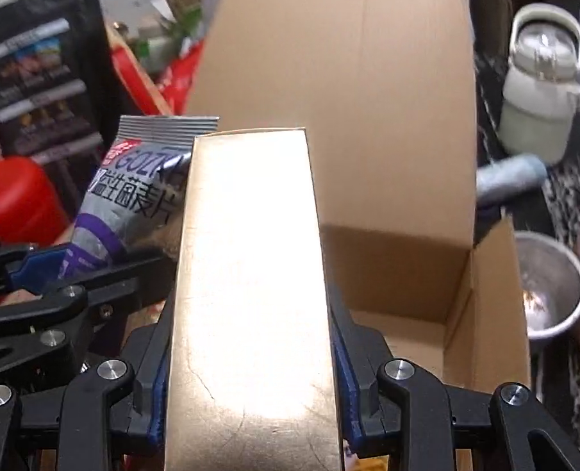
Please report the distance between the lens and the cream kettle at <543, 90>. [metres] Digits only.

0.353

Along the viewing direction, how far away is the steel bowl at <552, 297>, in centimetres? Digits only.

26.6

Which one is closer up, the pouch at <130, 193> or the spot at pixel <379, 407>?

spot at pixel <379, 407>

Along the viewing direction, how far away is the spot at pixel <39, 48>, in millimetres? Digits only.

243

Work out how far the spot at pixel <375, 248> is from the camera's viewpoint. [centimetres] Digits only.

25.9

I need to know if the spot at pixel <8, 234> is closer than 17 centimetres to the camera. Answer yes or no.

No

